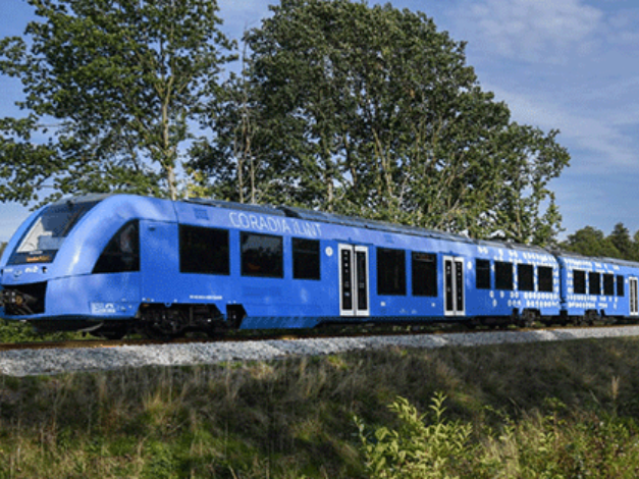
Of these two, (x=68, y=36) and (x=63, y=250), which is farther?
(x=68, y=36)

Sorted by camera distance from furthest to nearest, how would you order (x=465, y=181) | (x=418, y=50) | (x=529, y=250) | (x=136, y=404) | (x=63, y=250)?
(x=465, y=181)
(x=418, y=50)
(x=529, y=250)
(x=63, y=250)
(x=136, y=404)

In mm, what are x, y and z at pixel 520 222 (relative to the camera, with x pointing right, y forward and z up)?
(10996, 42837, 922)

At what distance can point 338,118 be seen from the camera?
37818 mm

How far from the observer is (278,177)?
37.9 m

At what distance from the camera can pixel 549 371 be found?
1547 cm

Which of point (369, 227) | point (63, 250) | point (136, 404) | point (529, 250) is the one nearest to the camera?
point (136, 404)

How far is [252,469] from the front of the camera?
8261mm

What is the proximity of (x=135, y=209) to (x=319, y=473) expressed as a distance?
7.53m

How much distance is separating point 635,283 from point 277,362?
2588 cm

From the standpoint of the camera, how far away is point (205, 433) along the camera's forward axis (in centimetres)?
867

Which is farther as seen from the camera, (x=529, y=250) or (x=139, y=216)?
(x=529, y=250)

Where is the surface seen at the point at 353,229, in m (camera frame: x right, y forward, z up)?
(0.83, 19.36, 0.24)

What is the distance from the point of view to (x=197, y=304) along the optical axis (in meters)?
15.5

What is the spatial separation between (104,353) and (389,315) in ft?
31.7

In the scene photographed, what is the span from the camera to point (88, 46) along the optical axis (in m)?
30.0

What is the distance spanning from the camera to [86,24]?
29.4 meters

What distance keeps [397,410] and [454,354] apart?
8131 millimetres

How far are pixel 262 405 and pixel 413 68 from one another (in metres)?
29.4

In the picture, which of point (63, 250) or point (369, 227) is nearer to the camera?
point (63, 250)

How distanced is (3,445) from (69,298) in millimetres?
6341

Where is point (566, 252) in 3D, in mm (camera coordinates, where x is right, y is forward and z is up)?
(9492, 30009, -491)

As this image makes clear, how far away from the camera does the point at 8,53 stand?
100ft
